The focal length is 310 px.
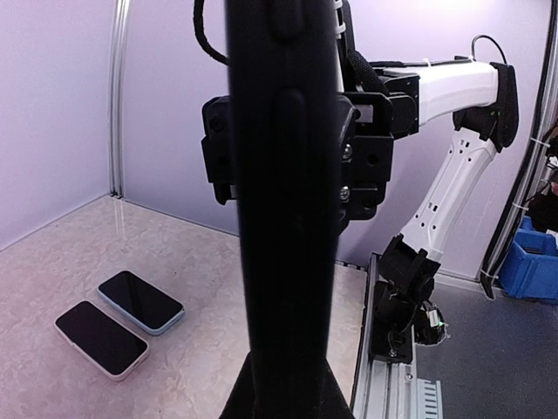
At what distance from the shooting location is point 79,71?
0.58 meters

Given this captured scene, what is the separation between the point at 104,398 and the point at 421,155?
0.68m

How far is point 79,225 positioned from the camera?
2.005 feet

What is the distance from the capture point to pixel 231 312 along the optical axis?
0.47 m

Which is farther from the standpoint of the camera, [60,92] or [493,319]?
[60,92]

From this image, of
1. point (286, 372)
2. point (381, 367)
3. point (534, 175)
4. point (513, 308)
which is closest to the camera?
point (286, 372)

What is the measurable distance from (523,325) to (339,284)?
42.4 cm

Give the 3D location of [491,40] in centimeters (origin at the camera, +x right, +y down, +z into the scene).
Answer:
(41.6, -33.3, 44.1)

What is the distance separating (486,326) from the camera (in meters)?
0.47

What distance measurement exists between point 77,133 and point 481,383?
98.6cm

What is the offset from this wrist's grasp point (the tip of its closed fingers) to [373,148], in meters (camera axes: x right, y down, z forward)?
(0.047, -0.082, 0.058)

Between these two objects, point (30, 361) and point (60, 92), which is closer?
point (30, 361)

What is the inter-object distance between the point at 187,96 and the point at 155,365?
0.58 meters

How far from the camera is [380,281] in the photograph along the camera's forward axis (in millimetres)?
579

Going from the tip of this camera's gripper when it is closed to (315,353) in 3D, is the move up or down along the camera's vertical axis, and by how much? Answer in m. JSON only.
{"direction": "up", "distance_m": 0.025}

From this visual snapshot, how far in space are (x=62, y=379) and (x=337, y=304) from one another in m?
0.45

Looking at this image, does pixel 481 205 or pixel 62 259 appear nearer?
pixel 62 259

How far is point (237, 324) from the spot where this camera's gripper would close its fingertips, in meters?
0.38

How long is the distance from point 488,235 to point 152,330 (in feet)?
2.27

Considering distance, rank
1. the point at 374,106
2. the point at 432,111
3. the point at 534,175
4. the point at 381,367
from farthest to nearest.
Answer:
the point at 534,175, the point at 381,367, the point at 432,111, the point at 374,106

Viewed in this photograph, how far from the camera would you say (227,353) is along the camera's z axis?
1.283ft

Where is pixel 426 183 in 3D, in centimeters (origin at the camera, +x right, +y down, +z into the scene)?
(31.1, -5.6, 60.2)

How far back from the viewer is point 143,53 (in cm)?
66.9

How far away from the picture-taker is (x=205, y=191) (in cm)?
75.5

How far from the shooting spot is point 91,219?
2.105ft

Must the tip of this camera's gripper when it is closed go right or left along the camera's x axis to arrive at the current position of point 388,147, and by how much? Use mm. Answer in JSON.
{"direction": "right", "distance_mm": 55}

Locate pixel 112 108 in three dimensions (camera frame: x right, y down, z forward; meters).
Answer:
(-0.458, -0.277, 0.729)
